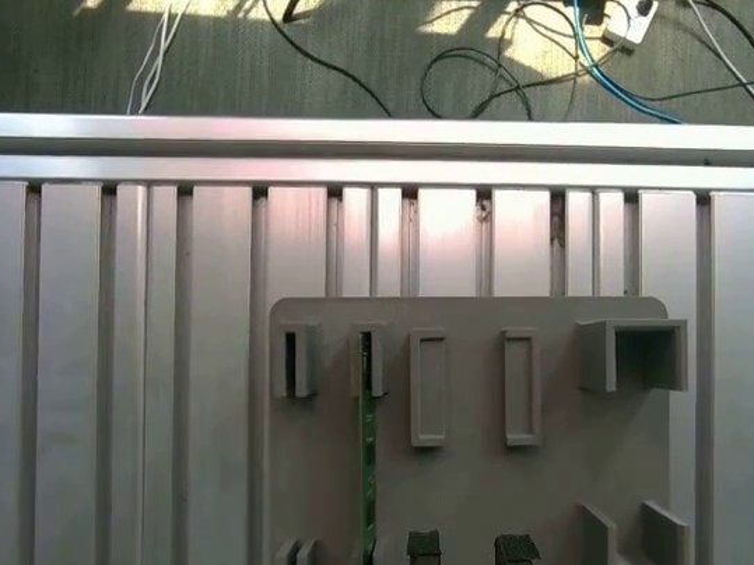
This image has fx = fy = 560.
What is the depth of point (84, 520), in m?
0.286
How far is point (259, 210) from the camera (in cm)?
29.8
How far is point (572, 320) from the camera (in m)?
0.288
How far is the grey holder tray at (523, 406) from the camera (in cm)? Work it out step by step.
True span: about 20.4 cm
Opposite edges: (273, 483), (667, 483)
Span in pixels = 667 - 273 = 394 px
Depth = focal length * true span / span in pixels = 560 * 20.4 / 394 = 29.0 cm
